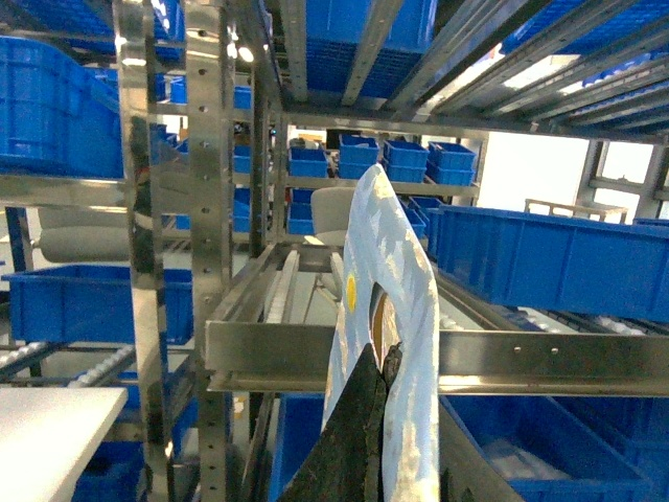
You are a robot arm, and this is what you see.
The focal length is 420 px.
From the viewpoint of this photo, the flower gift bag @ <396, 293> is 8.5 centimetres away.
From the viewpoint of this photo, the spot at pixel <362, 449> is 6.7 centimetres away.
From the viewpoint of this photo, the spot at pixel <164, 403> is 68.7 centimetres away.
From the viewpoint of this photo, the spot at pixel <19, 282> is 103.3 centimetres away.
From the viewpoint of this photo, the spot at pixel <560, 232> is 73.3 centimetres away.
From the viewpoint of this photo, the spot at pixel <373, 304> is 9.9 centimetres away.
